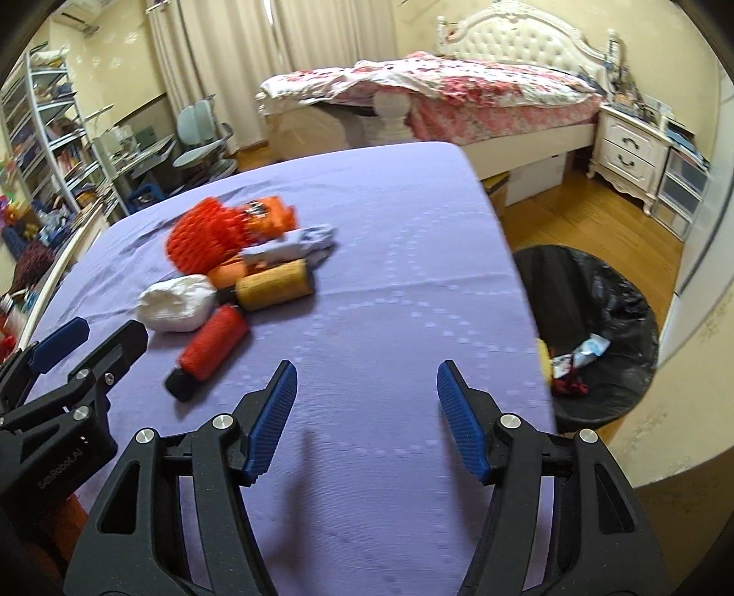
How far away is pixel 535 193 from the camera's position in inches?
50.55

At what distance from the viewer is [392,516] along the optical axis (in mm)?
96

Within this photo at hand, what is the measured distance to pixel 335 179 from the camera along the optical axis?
0.996ft

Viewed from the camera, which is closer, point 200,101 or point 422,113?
point 422,113

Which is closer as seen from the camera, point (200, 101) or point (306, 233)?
point (306, 233)

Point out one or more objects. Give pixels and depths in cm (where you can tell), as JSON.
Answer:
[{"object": "wall", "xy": [687, 413]}, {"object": "black cap", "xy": [181, 384], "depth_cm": 13.9}, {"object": "black-lined bin", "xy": [592, 330], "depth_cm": 32.2}]

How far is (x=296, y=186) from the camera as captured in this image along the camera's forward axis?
312 millimetres

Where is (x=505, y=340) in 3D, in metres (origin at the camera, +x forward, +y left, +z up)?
(0.141, -0.075, -0.024)

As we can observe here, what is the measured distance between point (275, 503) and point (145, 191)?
228.1 cm

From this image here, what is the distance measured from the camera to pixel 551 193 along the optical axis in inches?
51.00

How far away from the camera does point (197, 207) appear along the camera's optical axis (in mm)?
194

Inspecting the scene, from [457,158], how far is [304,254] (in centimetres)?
21.9

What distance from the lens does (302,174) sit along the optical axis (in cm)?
33.2

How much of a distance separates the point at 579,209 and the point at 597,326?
130.6 cm

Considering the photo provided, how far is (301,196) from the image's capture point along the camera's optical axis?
29.1cm

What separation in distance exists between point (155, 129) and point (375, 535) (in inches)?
127.81

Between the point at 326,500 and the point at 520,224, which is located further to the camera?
the point at 520,224

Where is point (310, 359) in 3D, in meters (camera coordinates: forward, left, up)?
(0.158, 0.033, -0.036)
